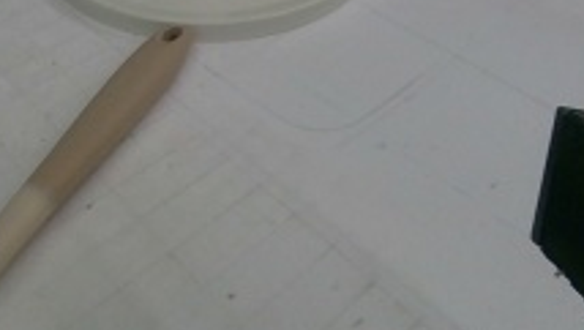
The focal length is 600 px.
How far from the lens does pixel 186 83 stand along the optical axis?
0.283 meters

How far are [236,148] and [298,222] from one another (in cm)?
4.5

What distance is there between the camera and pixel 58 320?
20.2 centimetres

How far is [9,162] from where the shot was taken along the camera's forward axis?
0.794 ft

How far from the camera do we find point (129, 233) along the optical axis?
227mm

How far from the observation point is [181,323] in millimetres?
207

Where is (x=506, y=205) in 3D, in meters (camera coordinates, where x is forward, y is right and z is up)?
(0.253, 0.083, -0.015)

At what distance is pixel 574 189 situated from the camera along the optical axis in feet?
0.299

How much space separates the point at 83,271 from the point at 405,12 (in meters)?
0.220

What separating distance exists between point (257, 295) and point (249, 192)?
0.046 metres

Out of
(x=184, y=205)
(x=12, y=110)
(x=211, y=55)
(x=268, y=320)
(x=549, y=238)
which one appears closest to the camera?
(x=549, y=238)

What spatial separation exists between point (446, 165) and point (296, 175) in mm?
64

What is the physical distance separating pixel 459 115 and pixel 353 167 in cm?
6.1

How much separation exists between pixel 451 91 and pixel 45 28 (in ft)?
0.694

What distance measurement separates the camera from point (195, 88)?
28.1 cm

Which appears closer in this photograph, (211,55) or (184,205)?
(184,205)

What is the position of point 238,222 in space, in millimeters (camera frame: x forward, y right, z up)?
(236, -22, -22)

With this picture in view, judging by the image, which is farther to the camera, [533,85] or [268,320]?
[533,85]

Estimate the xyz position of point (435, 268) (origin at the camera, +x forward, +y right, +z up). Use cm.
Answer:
(23.1, 5.1, -3.7)

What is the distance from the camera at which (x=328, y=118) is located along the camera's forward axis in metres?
0.276

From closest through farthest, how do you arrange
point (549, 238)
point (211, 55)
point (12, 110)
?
point (549, 238) < point (12, 110) < point (211, 55)

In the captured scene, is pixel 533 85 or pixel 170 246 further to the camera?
pixel 533 85

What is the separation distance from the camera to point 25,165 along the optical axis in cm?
24.2
